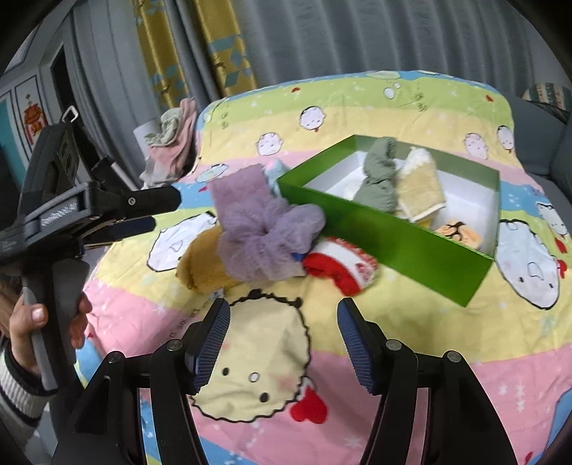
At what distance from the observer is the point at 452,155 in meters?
0.229

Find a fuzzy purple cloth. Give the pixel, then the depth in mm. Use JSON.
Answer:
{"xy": [260, 232], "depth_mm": 233}

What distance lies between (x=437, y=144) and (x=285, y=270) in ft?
1.613

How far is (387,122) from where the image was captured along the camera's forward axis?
1.442 feet

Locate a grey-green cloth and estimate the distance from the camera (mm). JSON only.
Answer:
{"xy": [379, 179], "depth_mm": 201}

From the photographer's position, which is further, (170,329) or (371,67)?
(371,67)

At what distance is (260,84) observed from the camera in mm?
817

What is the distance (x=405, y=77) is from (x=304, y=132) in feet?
1.133

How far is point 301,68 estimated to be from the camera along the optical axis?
2.331 ft

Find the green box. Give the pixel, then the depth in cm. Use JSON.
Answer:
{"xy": [393, 243], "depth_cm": 19.0}

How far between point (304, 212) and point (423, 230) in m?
0.109

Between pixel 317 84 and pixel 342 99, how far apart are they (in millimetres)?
90

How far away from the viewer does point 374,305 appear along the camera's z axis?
19.2 cm

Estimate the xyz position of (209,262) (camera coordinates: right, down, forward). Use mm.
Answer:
(-90, 21, 257)

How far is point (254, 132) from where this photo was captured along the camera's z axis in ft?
1.839

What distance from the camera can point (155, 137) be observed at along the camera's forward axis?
2.065 feet

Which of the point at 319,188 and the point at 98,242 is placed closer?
the point at 98,242

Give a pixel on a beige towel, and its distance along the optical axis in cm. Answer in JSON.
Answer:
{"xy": [422, 186], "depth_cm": 18.8}

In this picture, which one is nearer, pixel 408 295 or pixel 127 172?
pixel 408 295

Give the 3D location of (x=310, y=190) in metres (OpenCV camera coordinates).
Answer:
(0.029, -0.060, 0.238)

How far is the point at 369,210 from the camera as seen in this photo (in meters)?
0.189
